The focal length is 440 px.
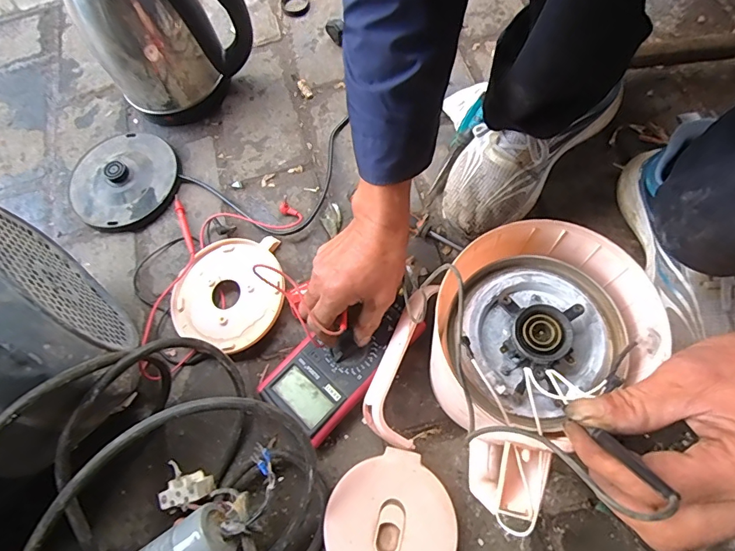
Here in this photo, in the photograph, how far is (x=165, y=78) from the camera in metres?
0.627

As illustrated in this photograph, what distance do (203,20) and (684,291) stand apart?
65.2 centimetres

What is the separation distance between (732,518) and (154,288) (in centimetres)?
57.4

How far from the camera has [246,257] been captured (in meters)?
0.539

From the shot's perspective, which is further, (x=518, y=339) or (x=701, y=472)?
(x=518, y=339)

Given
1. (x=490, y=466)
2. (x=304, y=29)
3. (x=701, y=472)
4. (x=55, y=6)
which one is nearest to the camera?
(x=701, y=472)

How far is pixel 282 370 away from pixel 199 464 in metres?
0.141

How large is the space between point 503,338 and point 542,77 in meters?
0.195

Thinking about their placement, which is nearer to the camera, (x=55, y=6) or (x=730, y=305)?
(x=730, y=305)

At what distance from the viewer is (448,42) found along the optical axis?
0.346 meters

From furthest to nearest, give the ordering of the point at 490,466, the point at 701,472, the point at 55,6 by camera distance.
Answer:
the point at 55,6 > the point at 490,466 > the point at 701,472

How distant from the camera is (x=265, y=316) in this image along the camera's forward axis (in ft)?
1.673

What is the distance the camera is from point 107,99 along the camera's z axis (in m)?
0.688

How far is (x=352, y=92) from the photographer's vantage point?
0.361 meters

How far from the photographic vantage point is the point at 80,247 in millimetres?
596

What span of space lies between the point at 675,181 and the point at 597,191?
6.53 inches

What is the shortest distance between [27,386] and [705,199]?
537 millimetres

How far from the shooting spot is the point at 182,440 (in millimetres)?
488

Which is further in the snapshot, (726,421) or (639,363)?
(639,363)

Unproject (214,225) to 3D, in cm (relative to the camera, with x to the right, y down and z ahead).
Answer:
(-20.1, -6.6, 57.5)

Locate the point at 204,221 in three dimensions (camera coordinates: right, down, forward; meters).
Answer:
(-0.217, -0.072, 0.582)

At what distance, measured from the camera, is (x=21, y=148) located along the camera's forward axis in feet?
2.236

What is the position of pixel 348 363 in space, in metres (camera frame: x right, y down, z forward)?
(-0.021, 0.095, 0.470)
